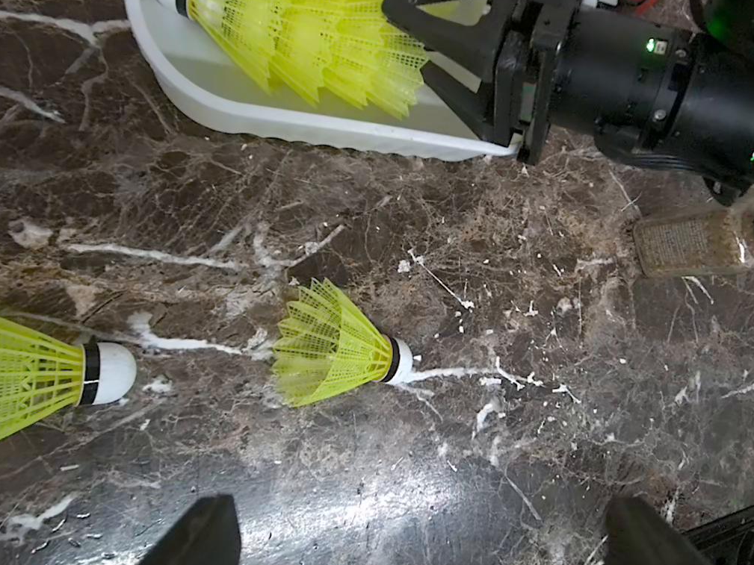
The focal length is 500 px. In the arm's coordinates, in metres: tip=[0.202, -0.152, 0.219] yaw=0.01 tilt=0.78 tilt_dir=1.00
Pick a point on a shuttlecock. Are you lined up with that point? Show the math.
Shuttlecock: at (0, 377)
Spot straight below the gripper: (237, 389)
Error right in the picture: about -0.097 m
Error up in the picture: about 0.015 m
Picture right, in the arm's axes = (cos(yaw), sin(yaw)) = (cos(0.01), sin(0.01)) = (1.000, 0.010)
Picture up, in the arm's axes = (-sin(yaw), cos(yaw)) = (-0.010, 1.000)
Move = error right * picture right + error up * picture up = -0.097 * (1.000, 0.010) + 0.015 * (-0.010, 1.000) = (-0.097, 0.014) m
Target = tip + move = (0.202, -0.152) + (-0.097, 0.014) = (0.105, -0.138) m
Length of the move = sqrt((-0.097)^2 + 0.014^2) = 0.098 m
Lined up (within 0.02 m)? 0.098 >= 0.02, so no
